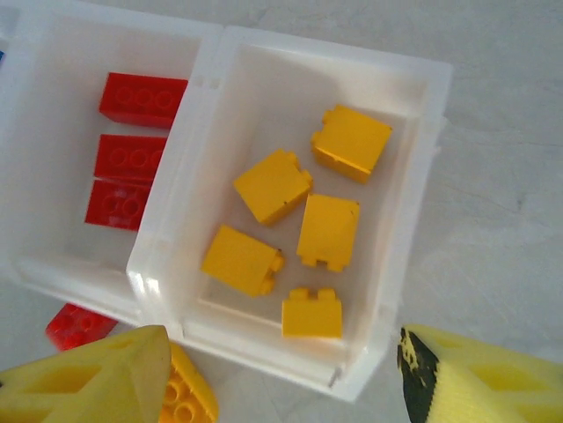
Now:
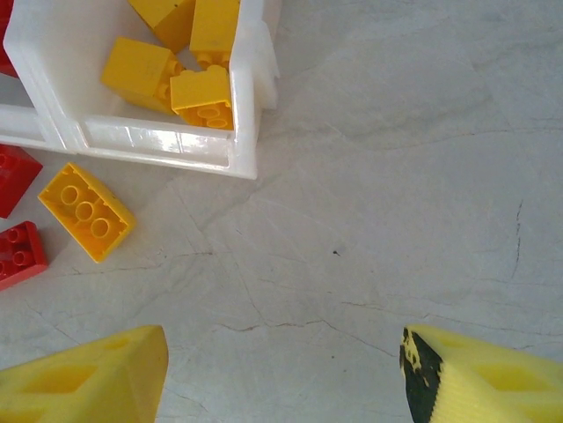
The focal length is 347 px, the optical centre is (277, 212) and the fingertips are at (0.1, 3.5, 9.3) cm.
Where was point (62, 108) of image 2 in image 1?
[167, 311]
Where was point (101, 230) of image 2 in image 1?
[185, 417]
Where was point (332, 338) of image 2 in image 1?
out of view
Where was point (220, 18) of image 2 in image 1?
[331, 227]
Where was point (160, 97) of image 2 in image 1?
[261, 294]
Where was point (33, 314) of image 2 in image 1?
out of view
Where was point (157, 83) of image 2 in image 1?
[261, 282]
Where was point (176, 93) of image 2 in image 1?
[287, 320]
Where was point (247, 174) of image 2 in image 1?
[348, 399]
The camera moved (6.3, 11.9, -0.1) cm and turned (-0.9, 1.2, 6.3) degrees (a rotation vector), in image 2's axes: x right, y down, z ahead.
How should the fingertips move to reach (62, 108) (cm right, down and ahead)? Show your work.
Match in image 1: (167, 311)
Lens distortion: small
Without the rotation = (167, 311) rotated by (0.9, -1.2, -6.3) degrees = (171, 318)
Disparity in y = 318 - 108 = 210 px
Pixels from centre = 318 - 212 = 106 px
Depth = (focal length * move down - pixels from centre * move ahead) / disparity = (347 * 11.9 - 106 * (-0.1)) / 210 = (4129.3 - (-10.6)) / 210 = 4139.9 / 210 = 19.7 cm
Right of the camera ≈ -12.4 cm
Down from the camera ≈ -6.0 cm
From the fingertips = (right, down, depth) - fingertips = (-12.4, -6.0, 19.7) - (0.1, 3.5, 9.3) = (-12.5, -9.5, 10.4) cm
Is that point where the fingertips would close? no
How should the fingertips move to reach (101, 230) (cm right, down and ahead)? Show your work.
Match in image 1: (185, 417)
Lens distortion: small
Without the rotation = (185, 417) rotated by (0.9, -1.2, -6.3) degrees = (201, 420)
Disparity in y = 420 - 230 = 190 px
Pixels from centre = 420 - 212 = 208 px
Depth = (focal length * move down - pixels from centre * move ahead) / disparity = (347 * 11.9 - 208 * (-0.1)) / 190 = (4129.3 - (-20.8)) / 190 = 4150.1 / 190 = 21.8 cm
Right of the camera = (x - centre x) * depth / focal length = (101 - 277) * 21.8 / 347 = -11.1 cm
Down from the camera = (y - centre y) * depth / focal length = (230 - 212) * 21.8 / 347 = 1.1 cm
From the fingertips = (right, down, depth) - fingertips = (-11.1, 1.1, 21.8) - (0.1, 3.5, 9.3) = (-11.2, -2.4, 12.5) cm
Is that point where the fingertips would close? no
